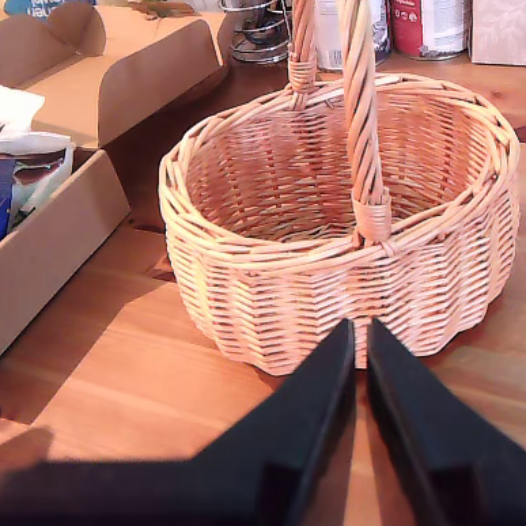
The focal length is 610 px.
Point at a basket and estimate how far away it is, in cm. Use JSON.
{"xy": [267, 245], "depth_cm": 30.1}
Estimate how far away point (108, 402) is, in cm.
39.0
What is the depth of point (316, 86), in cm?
43.9
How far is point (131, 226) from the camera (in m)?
0.526
